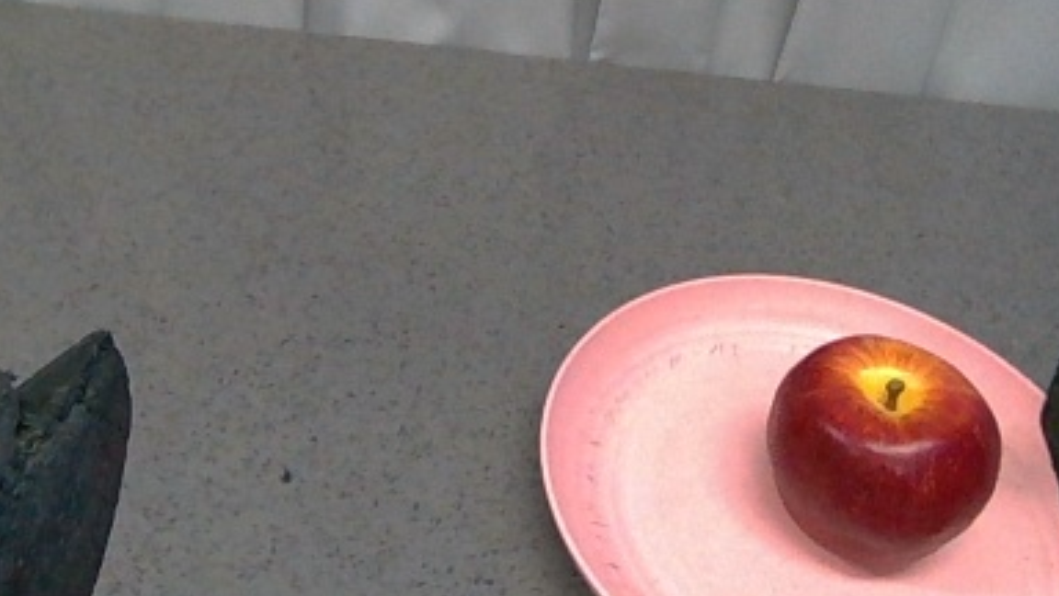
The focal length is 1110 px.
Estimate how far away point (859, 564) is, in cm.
40.5
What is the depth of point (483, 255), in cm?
57.4
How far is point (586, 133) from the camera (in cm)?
67.9
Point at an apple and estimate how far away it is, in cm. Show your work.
Pixel: (883, 445)
Edge pixels: (800, 527), (956, 371)
Span in the image = √((956 − 800)² + (527 − 371)²) = 221 px
Physical span ≈ 8.1 cm
Distance from the camera = focal length × physical span ÷ span in the image = 1110 × 8.1 ÷ 221 = 40.7 cm
